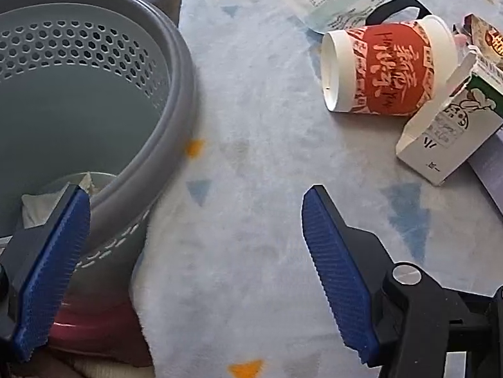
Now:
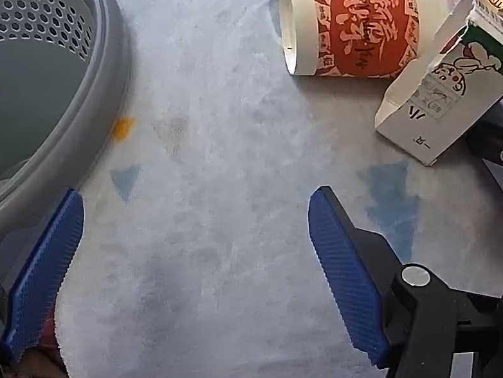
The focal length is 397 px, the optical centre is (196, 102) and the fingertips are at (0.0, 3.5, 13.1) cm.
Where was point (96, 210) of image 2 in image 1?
[176, 213]
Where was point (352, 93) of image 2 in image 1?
[377, 127]
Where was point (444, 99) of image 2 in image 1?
[451, 132]
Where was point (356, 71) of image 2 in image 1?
[382, 110]
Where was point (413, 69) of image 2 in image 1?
[428, 108]
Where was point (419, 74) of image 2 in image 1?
[432, 112]
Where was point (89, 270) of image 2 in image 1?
[170, 261]
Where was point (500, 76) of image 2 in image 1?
[495, 114]
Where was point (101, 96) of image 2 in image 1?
[181, 120]
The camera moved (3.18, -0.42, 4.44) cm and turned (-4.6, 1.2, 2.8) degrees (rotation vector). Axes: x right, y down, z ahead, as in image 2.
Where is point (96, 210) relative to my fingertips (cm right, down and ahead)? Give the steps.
Match in image 1: (176, 213)
Lens distortion: small
With the camera's turn undone = (176, 213) rotated by (4.6, -1.2, -2.8) degrees = (173, 180)
Shift in x = 173 - 96 = 77 px
Pixels from centre = 173 - 196 = -23 px
Depth = (focal length · move right - pixels from centre · move ahead) / shift = (397 · 3.18 - (-23) · 4.44) / 77 = (1262.46 - (-102.12)) / 77 = 1364.58 / 77 = 17.7 cm
Right of the camera ≈ -4.7 cm
Down from the camera ≈ 5.0 cm
Offset = (right, down, depth) - fingertips = (-4.7, 5.0, 17.7) - (0.0, 3.5, 13.1) = (-4.7, 1.5, 4.6) cm
Would closing now pinch that exact spot? no
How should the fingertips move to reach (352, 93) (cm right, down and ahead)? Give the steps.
Match in image 1: (377, 127)
Lens distortion: too large to triangulate
Depth by eye ≈ 20.9 cm
Right of the camera ≈ 8.7 cm
Down from the camera ≈ -0.5 cm
Offset = (right, down, depth) - fingertips = (8.7, -0.5, 20.9) - (0.0, 3.5, 13.1) = (8.7, -4.0, 7.8) cm
Would closing now pinch that exact spot? no
